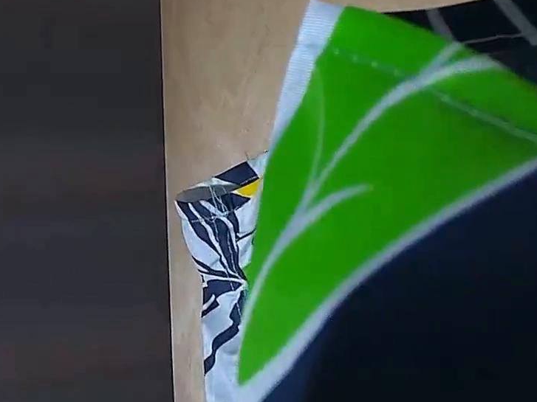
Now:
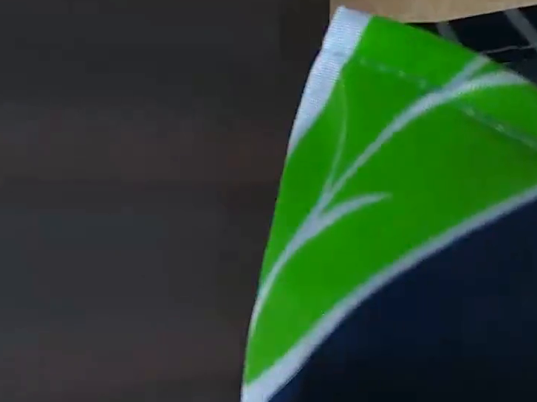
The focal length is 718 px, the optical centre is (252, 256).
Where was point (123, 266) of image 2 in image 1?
[62, 273]
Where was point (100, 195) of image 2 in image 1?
[39, 212]
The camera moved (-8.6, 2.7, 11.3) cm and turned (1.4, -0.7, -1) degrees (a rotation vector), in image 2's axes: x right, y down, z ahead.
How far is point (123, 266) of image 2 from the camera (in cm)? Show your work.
Match in image 1: (62, 273)
Lens distortion: small
Corrected for the turn = (62, 273) rotated by (-1.4, 0.7, 1) degrees = (71, 287)
Disparity in x = 71 - 123 = -52 px
Pixels from centre = 71 - 252 = -181 px
Depth = (focal length * move right - pixels from centre * move ahead) / disparity = (718 * (-8.6) - (-181) * 11.3) / (-52) = (-6174.8 - (-2045.3)) / (-52) = -4129.5 / (-52) = 79.4 cm
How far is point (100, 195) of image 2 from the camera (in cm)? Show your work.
Match in image 1: (39, 212)
Lens distortion: small
Corrected for the turn = (39, 212) rotated by (-1.4, 0.7, 1) degrees = (49, 226)
Disparity in x = 49 - 100 = -51 px
Pixels from centre = 49 - 252 = -203 px
Depth = (focal length * move right - pixels from centre * move ahead) / disparity = (718 * (-8.6) - (-203) * 11.3) / (-51) = (-6174.8 - (-2293.9)) / (-51) = -3880.9 / (-51) = 76.1 cm
